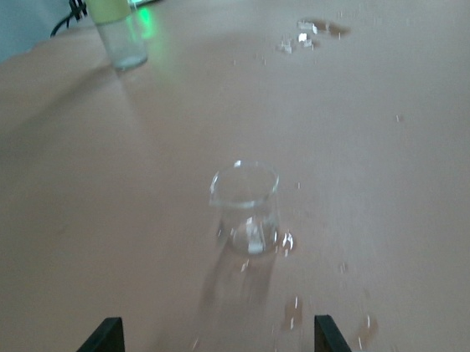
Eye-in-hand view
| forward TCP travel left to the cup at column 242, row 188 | 167 millimetres |
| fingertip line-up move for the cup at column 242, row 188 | Right 13 millimetres and up 54 millimetres |
